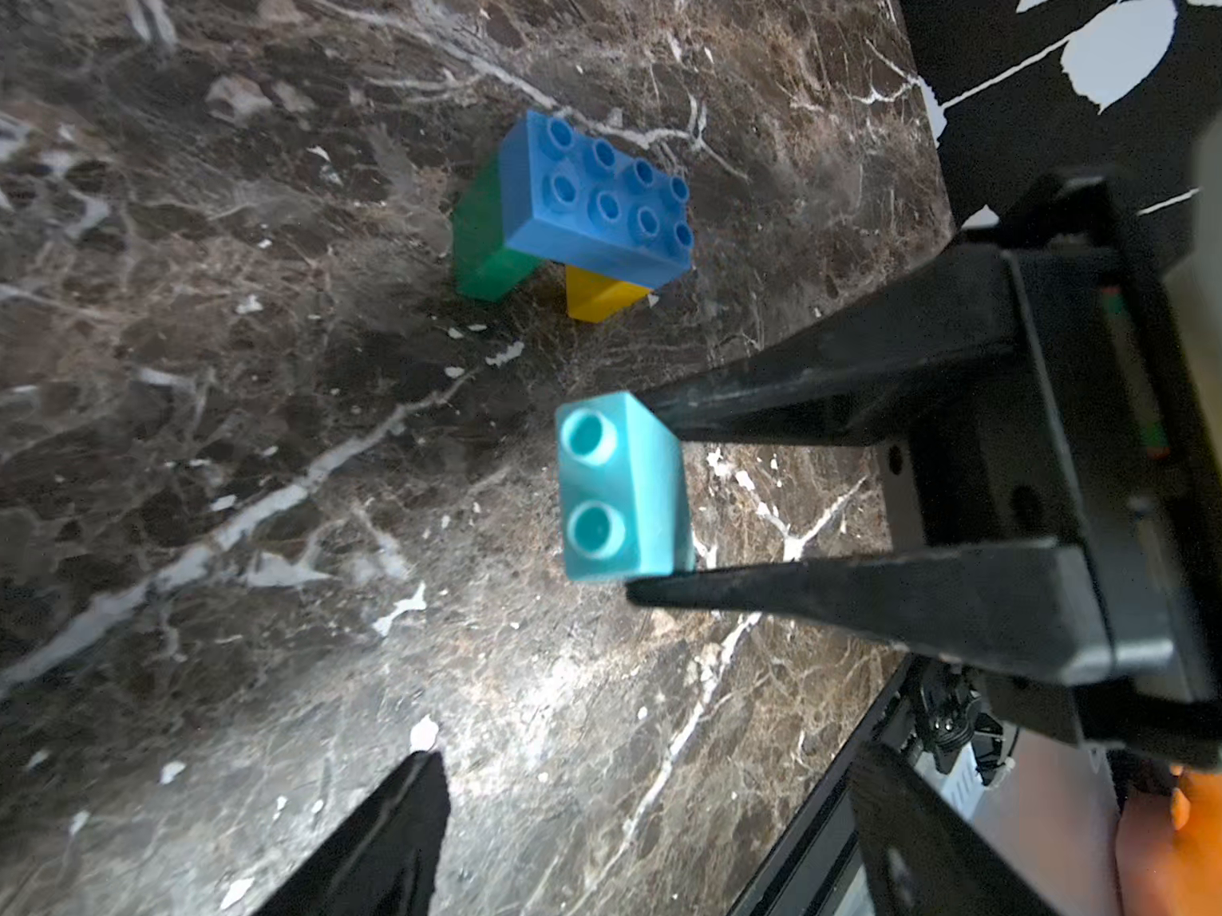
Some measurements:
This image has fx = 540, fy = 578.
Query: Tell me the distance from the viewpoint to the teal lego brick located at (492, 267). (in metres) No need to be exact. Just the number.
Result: 0.18
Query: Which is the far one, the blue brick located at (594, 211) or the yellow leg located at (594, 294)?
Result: yellow leg
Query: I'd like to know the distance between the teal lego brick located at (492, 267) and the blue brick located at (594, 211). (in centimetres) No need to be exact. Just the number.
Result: 4
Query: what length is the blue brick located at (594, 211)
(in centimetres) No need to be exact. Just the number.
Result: 6
